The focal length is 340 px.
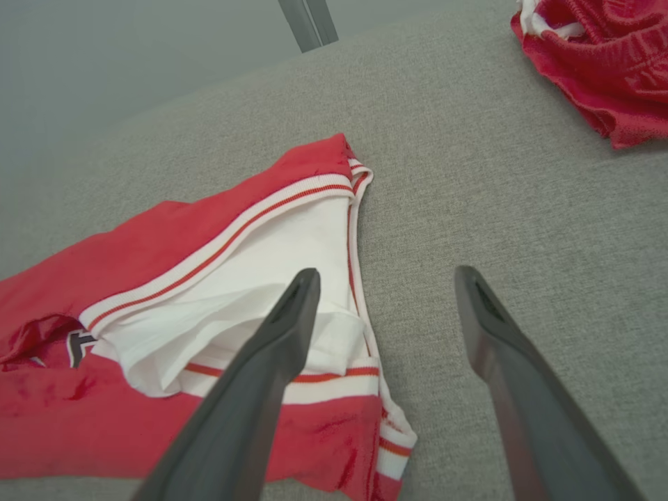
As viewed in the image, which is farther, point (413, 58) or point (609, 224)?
point (413, 58)

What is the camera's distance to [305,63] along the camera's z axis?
1.125ft

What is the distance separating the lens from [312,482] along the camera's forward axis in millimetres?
135

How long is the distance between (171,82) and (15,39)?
256 mm

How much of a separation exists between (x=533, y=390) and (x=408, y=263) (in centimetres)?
11.2

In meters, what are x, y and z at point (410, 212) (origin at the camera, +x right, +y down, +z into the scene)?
(0.043, -0.021, 0.188)

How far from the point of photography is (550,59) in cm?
20.1

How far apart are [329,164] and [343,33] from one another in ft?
1.77

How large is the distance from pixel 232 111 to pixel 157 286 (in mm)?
192

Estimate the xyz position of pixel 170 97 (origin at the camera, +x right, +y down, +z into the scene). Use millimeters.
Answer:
(-323, -303, 712)

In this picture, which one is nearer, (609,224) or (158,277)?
(609,224)

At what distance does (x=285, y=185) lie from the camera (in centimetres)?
19.7

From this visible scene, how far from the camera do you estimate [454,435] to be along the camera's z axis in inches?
5.19

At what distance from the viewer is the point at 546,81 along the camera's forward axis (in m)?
0.21

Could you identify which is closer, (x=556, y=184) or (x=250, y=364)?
(x=250, y=364)

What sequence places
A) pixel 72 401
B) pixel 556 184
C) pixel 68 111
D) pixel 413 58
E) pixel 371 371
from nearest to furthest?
pixel 371 371 < pixel 556 184 < pixel 72 401 < pixel 413 58 < pixel 68 111

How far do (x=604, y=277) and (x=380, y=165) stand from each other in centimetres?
13.5

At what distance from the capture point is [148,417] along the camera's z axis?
166 mm

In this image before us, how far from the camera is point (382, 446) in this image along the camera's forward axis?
0.13m

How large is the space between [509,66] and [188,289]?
254mm

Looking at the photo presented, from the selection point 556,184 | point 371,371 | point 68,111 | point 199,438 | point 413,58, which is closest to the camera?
point 199,438

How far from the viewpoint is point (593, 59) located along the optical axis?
0.16 metres

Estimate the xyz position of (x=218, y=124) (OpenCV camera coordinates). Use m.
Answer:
(-0.102, -0.111, 0.316)
